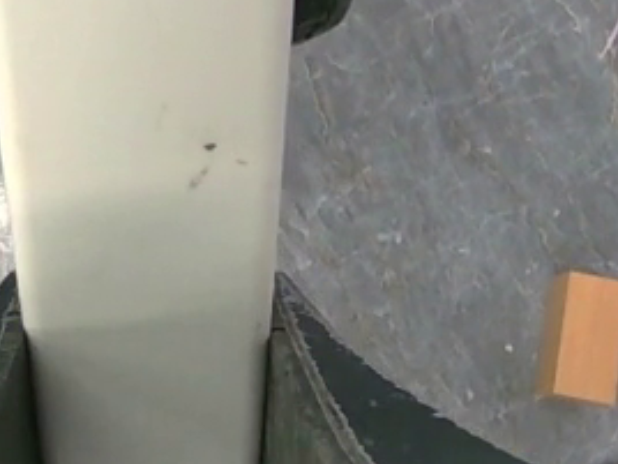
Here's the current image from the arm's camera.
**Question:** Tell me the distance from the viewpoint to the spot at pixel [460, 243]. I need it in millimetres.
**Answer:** About 446 mm.

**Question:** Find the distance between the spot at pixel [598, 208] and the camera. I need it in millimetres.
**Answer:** About 457 mm.

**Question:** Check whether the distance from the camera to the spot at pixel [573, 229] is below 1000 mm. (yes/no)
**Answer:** Yes.

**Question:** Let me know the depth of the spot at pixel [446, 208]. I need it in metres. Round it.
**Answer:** About 0.45 m.

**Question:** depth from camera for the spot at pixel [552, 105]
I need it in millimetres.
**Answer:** About 463 mm.

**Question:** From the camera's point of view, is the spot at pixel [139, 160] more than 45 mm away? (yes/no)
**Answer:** Yes.

